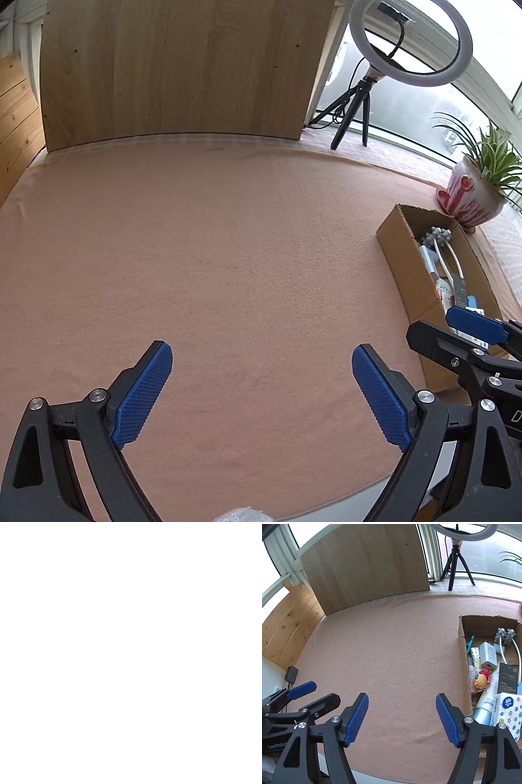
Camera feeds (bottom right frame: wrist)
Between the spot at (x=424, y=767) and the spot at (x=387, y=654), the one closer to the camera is the spot at (x=424, y=767).
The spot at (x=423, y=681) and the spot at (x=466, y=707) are 103 millimeters apart.
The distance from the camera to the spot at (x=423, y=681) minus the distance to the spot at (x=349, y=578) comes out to -205 millimeters.
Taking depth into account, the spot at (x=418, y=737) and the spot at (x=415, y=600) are 402 millimeters apart.
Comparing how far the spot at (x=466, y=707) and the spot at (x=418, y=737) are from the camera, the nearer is the spot at (x=466, y=707).
